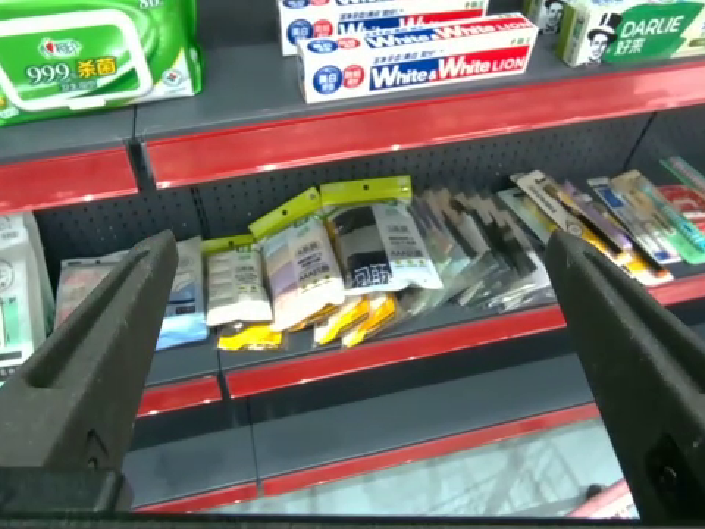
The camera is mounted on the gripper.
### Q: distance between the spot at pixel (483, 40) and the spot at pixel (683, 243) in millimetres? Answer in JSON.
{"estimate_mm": 674}

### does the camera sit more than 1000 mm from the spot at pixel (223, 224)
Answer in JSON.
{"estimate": false}

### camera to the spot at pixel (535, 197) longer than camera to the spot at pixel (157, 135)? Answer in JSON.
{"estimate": true}

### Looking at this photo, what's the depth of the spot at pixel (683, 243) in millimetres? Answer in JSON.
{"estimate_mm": 885}

